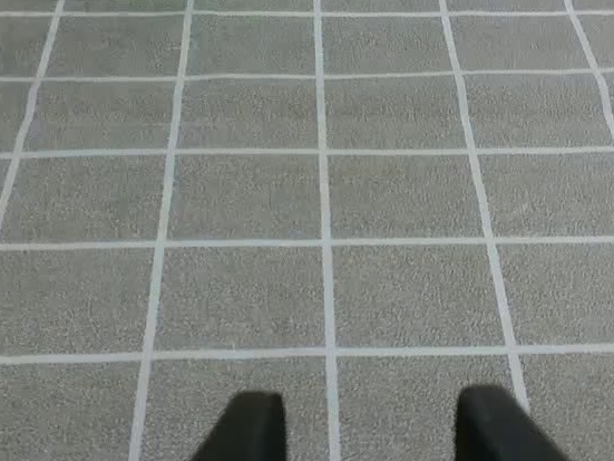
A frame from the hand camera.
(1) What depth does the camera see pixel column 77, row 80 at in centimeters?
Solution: 35.8 cm.
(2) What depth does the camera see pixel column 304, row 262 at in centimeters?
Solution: 29.7 cm.
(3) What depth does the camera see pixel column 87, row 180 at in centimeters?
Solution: 32.2 cm.
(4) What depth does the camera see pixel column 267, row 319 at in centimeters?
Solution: 28.2 cm.
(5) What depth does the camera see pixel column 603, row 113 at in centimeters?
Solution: 34.6 cm.
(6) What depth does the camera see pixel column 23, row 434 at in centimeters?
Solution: 25.6 cm.
